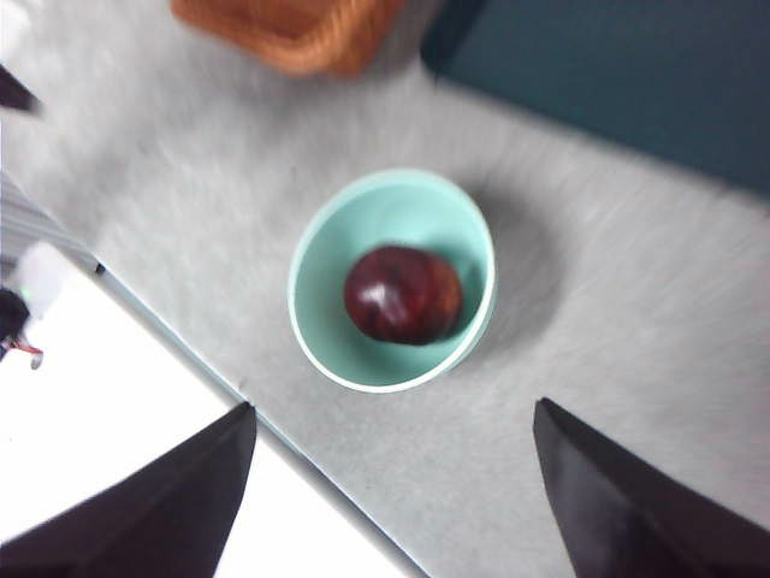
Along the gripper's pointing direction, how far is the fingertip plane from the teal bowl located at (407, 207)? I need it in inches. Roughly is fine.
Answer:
That'd be 8in.
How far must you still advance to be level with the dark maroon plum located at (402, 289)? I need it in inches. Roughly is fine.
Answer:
Roughly 6in.
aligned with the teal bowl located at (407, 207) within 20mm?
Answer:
Yes
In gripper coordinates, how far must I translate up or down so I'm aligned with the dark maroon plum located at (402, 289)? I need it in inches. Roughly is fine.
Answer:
Go 1in down.
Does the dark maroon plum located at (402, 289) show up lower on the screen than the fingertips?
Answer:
No.
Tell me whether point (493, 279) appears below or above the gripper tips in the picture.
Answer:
In the picture, point (493, 279) is above the gripper tips.
